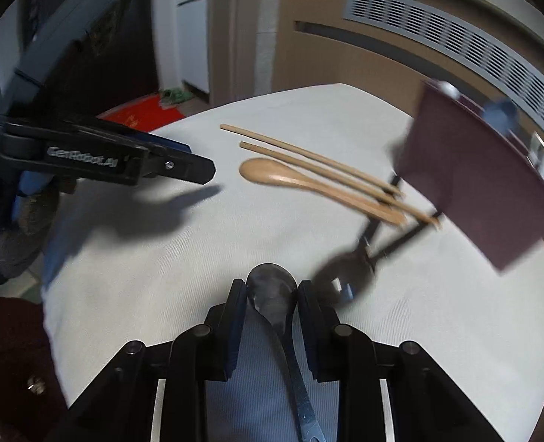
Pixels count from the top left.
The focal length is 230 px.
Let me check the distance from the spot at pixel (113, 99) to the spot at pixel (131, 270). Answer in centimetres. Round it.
184 centimetres
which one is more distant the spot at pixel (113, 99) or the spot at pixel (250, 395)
The spot at pixel (113, 99)
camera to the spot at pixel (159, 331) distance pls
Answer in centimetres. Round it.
11 centimetres
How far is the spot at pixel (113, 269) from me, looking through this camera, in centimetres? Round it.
13 centimetres
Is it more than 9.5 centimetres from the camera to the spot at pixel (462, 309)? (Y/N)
Y
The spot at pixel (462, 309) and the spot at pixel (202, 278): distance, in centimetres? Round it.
19 centimetres
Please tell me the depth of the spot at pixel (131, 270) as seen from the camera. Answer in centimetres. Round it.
13 centimetres
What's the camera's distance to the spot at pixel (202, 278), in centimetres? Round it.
13 centimetres
